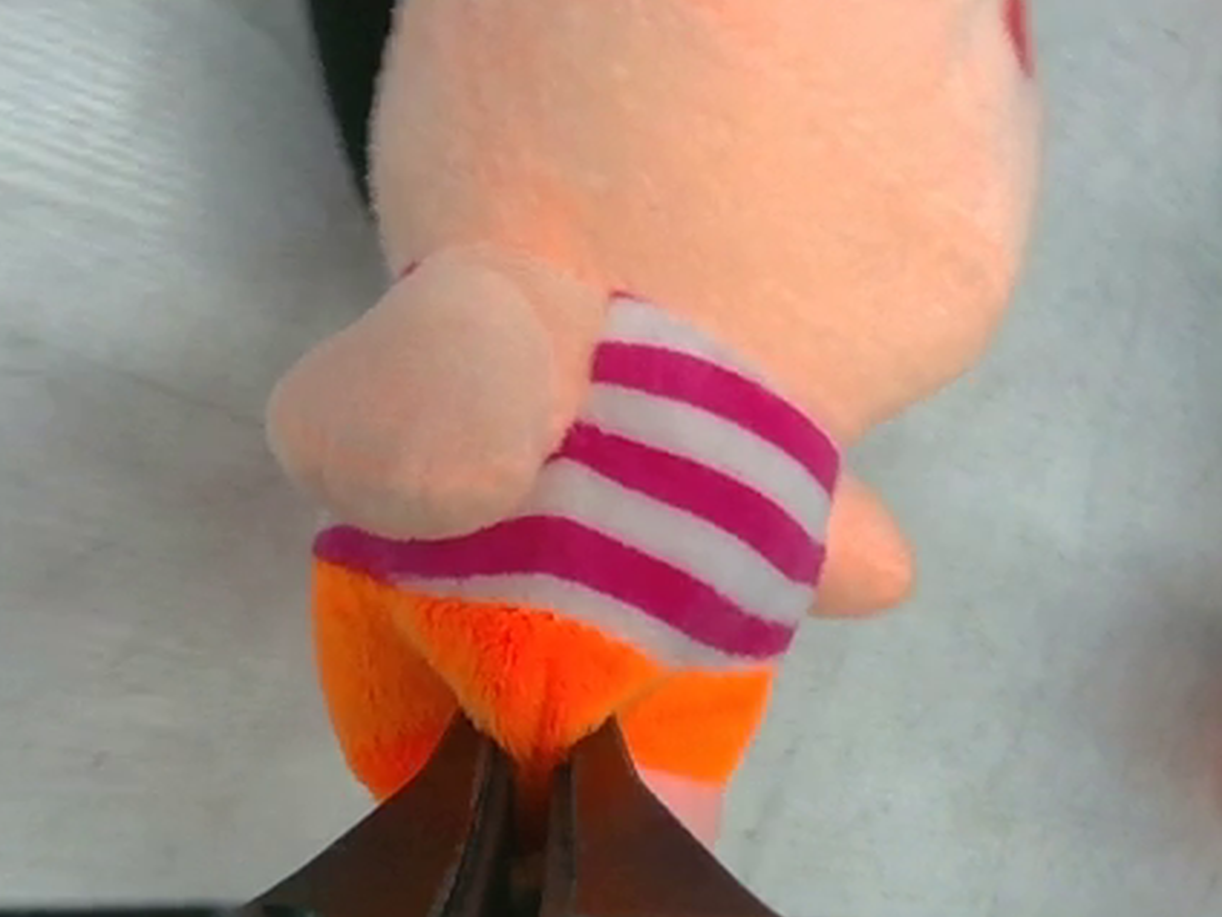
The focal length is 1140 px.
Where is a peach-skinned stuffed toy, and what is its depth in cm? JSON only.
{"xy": [704, 145], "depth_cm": 11.8}
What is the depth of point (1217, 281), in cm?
34.6
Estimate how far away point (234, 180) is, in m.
0.216
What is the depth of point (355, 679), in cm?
13.0
